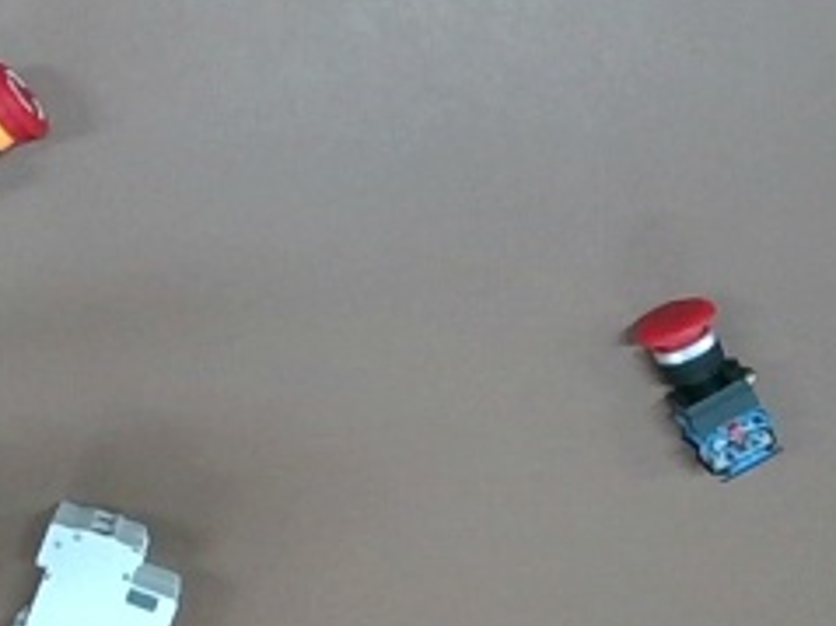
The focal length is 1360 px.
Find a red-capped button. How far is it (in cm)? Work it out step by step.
Location: (683, 323)
Opposite edges: (641, 343), (716, 306)
Span in pixels = √((716 - 641)² + (343 - 306)²) = 84 px
Physical span ≈ 3.7 cm
Depth = focal length · physical span / span in pixels = 1360 · 3.7 / 84 = 59.9 cm
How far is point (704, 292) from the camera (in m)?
0.634
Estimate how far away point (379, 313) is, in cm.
63.0
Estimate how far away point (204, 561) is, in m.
0.636
